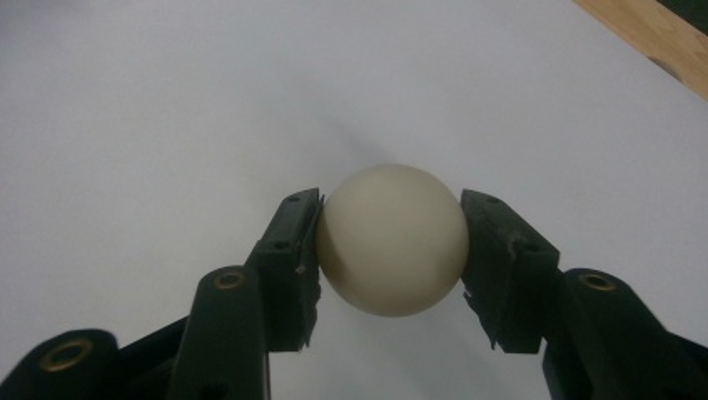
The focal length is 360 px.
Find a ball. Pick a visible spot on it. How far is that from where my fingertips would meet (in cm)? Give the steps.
Where the fingertips would meet: at (382, 220), depth ≈ 11.2 cm
Ball: at (393, 239), depth ≈ 8.4 cm
Ahead = object depth − fingertip depth = 8.4 − 11.2 = -2.8 cm
Right of the fingertips ≈ 0.0 cm
Down from the fingertips ≈ 0.3 cm
Distance = √(ahead² + right² + down²) = √((-2.8)² + 0.0² + 0.3²) = 2.8 cm
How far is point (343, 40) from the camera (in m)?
0.27
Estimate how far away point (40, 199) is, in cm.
21.4
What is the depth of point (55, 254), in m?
0.20
